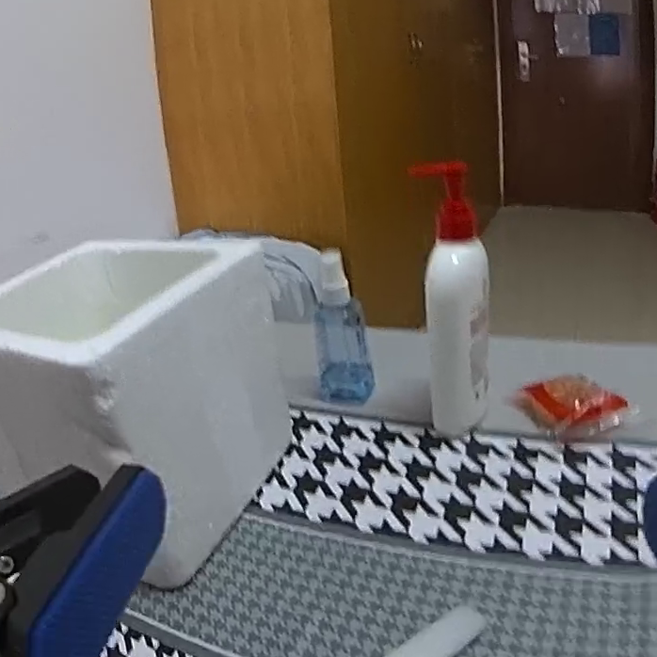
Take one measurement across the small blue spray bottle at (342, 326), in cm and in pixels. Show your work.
True size ≈ 13.0 cm
Opposite edges: (337, 251), (348, 403)
Size in the image = √((348 − 337)² + (403 − 251)²) = 152 px
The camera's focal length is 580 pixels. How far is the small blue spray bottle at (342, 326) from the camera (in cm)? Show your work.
Distance = focal length × true size / size in the image = 580 × 13.0 / 152 = 49.6 cm
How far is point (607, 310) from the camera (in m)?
2.333
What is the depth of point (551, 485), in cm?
37.1
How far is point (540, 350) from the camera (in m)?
0.540
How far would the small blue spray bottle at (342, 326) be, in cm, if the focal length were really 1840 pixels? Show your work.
Distance = focal length × true size / size in the image = 1840 × 13.0 / 152 = 157.4 cm
